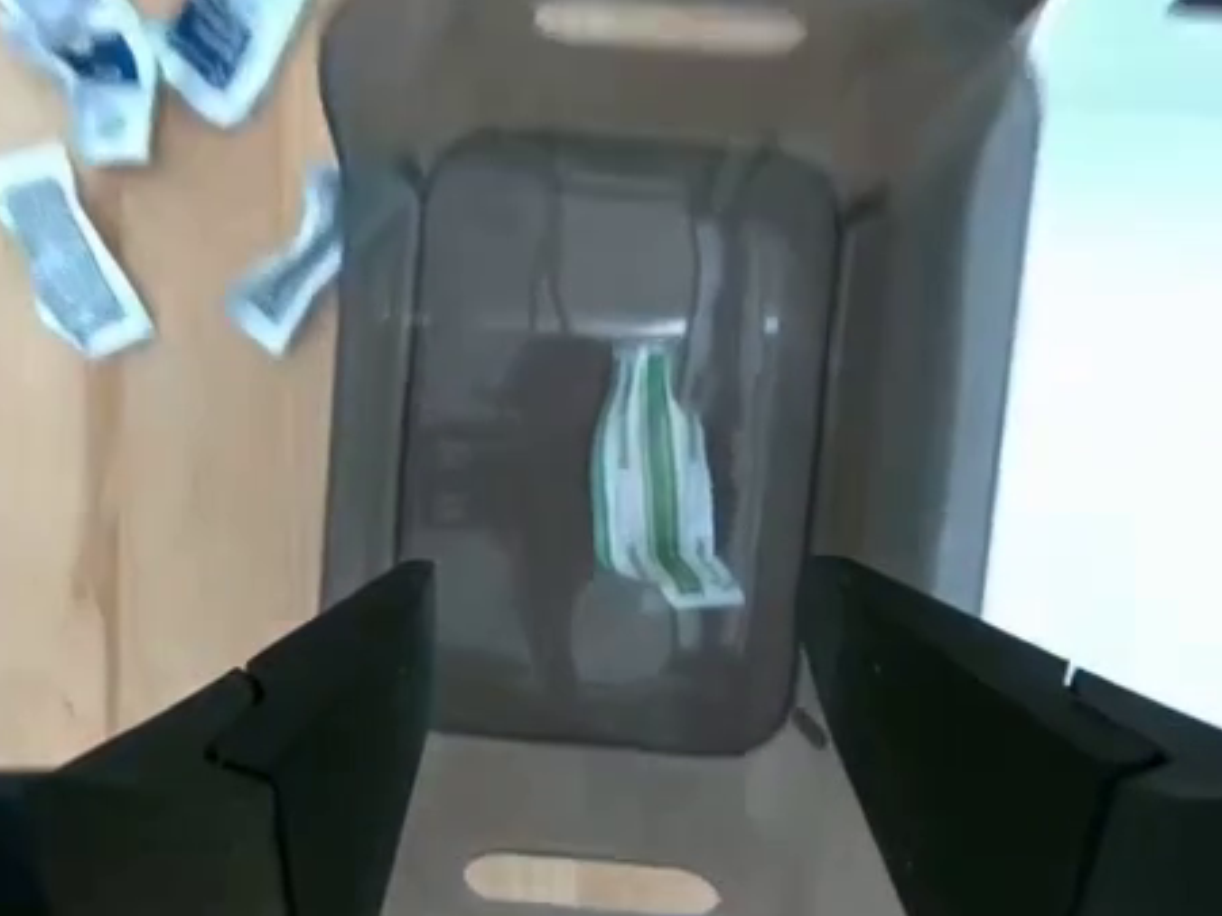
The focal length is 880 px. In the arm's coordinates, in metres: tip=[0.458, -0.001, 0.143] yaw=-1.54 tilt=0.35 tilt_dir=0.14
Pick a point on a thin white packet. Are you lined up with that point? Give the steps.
Thin white packet: pixel (277, 288)
Going straight down, the gripper lands at: (586, 500)
Gap right in the image ≈ -0.088 m
Gap up in the image ≈ 0.060 m
Image right, in the arm's axes = (cos(yaw), sin(yaw)) = (cos(-1.54), sin(-1.54)) = (0.031, -1.000)
Image up, in the arm's axes = (-sin(yaw), cos(yaw)) = (1.000, 0.031)
Move = gap right × image right + gap up × image up = -0.088 × (0.031, -1.000) + 0.060 × (1.000, 0.031) = (0.057, 0.090) m
New position = tip + move = (0.458, -0.001) + (0.057, 0.090) = (0.515, 0.089) m
Length of the move = √(0.057² + 0.090²) = 0.107 m
Lined up (within 0.02 m)? 0.107 ≥ 0.02, so no
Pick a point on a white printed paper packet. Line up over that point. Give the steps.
White printed paper packet: pixel (651, 489)
Going straight down, the gripper lands at: (586, 500)
Gap right in the image ≈ 0.018 m
Gap up in the image ≈ 0.003 m
Image right, in the arm's axes = (cos(yaw), sin(yaw)) = (cos(-1.54), sin(-1.54)) = (0.031, -1.000)
Image up, in the arm's axes = (-sin(yaw), cos(yaw)) = (1.000, 0.031)
Move = gap right × image right + gap up × image up = 0.018 × (0.031, -1.000) + 0.003 × (1.000, 0.031) = (0.004, -0.018) m
New position = tip + move = (0.458, -0.001) + (0.004, -0.018) = (0.462, -0.019) m
Length of the move = √(0.004² + (-0.018)²) = 0.018 m
Lined up already (within 0.02 m)? 0.018 < 0.02, so yes
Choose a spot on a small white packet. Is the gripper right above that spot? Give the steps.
Small white packet: pixel (90, 310)
Going straight down, the gripper lands at: (586, 500)
Gap right in the image ≈ -0.142 m
Gap up in the image ≈ 0.053 m
Image right, in the arm's axes = (cos(yaw), sin(yaw)) = (cos(-1.54), sin(-1.54)) = (0.031, -1.000)
Image up, in the arm's axes = (-sin(yaw), cos(yaw)) = (1.000, 0.031)
Move = gap right × image right + gap up × image up = -0.142 × (0.031, -1.000) + 0.053 × (1.000, 0.031) = (0.049, 0.144) m
New position = tip + move = (0.458, -0.001) + (0.049, 0.144) = (0.507, 0.143) m
Length of the move = √(0.049² + 0.144²) = 0.152 m
Lined up (within 0.02 m)? 0.152 ≥ 0.02, so no
